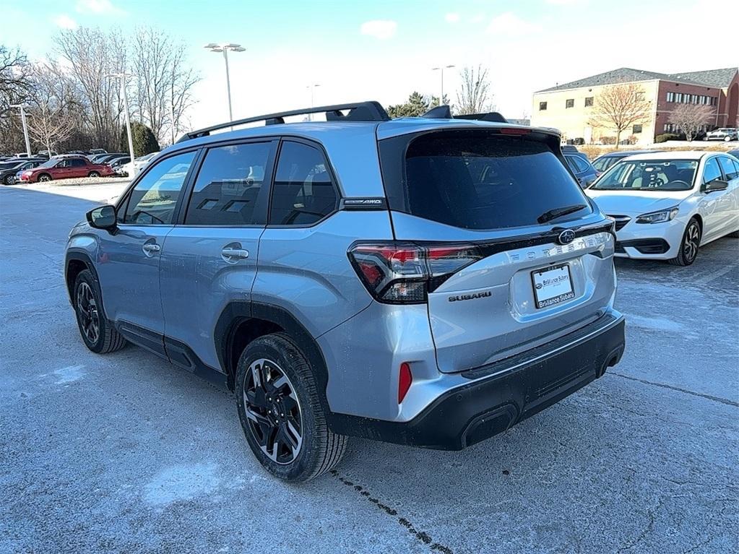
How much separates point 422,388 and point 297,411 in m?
0.79

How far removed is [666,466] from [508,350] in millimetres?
1283

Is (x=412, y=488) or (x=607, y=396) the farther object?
(x=607, y=396)

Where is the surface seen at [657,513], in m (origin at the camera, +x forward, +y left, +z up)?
(2.58, -1.35, -1.11)

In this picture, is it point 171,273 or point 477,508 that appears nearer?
point 477,508

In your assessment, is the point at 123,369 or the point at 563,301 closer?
the point at 563,301

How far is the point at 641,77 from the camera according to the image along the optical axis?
219ft

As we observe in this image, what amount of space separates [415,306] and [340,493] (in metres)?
1.19

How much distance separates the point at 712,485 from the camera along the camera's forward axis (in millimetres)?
2786

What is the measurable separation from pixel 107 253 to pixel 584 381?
3.44 metres

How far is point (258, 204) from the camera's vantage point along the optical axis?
2955 mm

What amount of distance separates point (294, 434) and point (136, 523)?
0.82 metres

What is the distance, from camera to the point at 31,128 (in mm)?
50325

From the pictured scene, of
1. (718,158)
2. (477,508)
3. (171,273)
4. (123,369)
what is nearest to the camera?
(477,508)

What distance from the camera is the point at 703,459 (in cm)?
303

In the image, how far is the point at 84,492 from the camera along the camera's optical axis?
284cm

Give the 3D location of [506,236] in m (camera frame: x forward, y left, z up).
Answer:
(2.43, -0.61, 0.18)

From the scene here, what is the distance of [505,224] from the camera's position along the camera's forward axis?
2.51m

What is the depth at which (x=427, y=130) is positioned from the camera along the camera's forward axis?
2.46 meters

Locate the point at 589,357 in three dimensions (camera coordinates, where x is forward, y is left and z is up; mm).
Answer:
(2780, -1108, -405)

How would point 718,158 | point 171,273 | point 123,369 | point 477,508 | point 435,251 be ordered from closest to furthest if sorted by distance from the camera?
point 435,251 → point 477,508 → point 171,273 → point 123,369 → point 718,158

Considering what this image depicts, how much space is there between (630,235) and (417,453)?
5.68m

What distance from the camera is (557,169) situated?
3073 mm
